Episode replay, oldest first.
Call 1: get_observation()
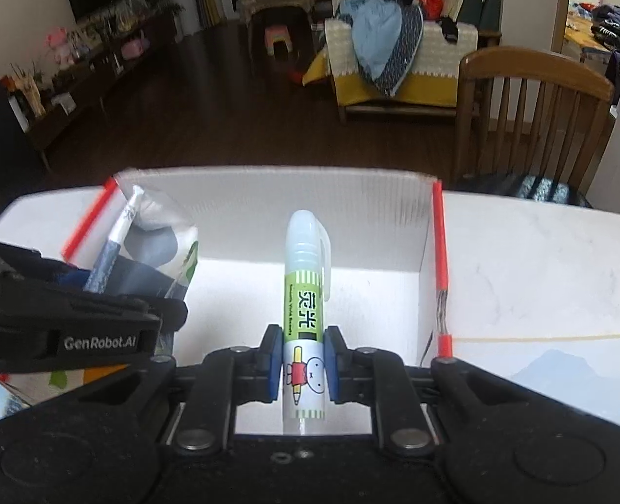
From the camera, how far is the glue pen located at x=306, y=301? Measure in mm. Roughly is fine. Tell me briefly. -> About 151 millimeters.
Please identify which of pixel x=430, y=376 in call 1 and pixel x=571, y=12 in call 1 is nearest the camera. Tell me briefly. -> The nearer one is pixel x=430, y=376 in call 1.
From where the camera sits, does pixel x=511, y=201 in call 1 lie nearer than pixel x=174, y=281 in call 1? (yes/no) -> No.
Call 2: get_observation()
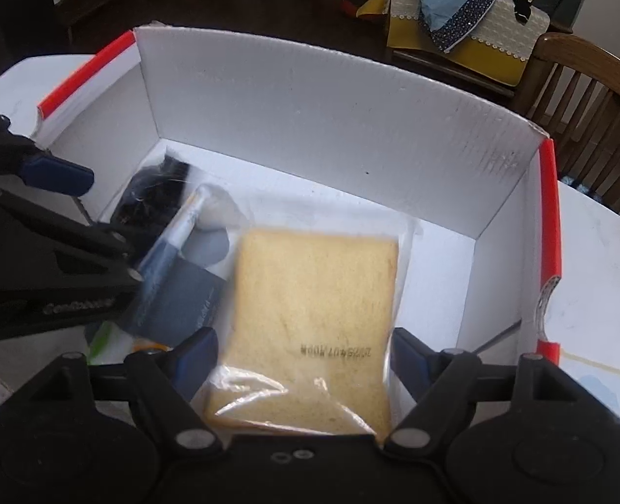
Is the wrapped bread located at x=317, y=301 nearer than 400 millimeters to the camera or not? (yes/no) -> Yes.
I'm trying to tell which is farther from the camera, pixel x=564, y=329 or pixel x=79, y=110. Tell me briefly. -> Pixel x=564, y=329 is further.
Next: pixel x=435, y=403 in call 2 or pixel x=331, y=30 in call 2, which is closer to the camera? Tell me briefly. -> Pixel x=435, y=403 in call 2 is closest.
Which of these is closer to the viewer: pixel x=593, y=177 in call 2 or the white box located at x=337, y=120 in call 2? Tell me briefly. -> The white box located at x=337, y=120 in call 2.
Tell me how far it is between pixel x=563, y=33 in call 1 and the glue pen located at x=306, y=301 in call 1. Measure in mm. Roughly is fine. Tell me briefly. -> 2021 millimeters or so.
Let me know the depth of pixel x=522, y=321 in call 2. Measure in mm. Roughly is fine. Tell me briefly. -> Around 134 millimeters.
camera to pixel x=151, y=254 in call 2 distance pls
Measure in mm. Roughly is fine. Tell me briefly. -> Around 152 millimeters.
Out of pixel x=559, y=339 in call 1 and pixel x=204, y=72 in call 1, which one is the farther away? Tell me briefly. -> Pixel x=204, y=72 in call 1 is further.
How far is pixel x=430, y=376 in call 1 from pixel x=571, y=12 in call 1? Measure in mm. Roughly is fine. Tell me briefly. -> About 4689 millimeters, straight-line.
